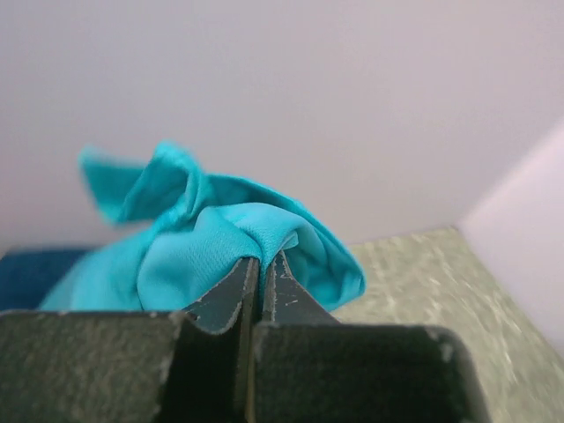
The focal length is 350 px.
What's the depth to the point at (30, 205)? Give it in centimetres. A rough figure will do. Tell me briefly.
The point at (30, 205) appears at a camera distance of 40 centimetres.

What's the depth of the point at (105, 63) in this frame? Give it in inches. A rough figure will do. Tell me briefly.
The range from the camera to the point at (105, 63) is 12 inches.

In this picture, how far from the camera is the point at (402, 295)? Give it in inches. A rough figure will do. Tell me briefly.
The range from the camera to the point at (402, 295) is 30 inches.

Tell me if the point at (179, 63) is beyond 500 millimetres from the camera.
No.

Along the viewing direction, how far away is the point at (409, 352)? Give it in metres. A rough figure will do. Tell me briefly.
The distance from the camera to the point at (409, 352) is 0.03 metres.

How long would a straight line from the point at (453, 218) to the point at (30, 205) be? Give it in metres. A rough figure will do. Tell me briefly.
The distance separating the point at (453, 218) and the point at (30, 205) is roughly 0.98 metres.

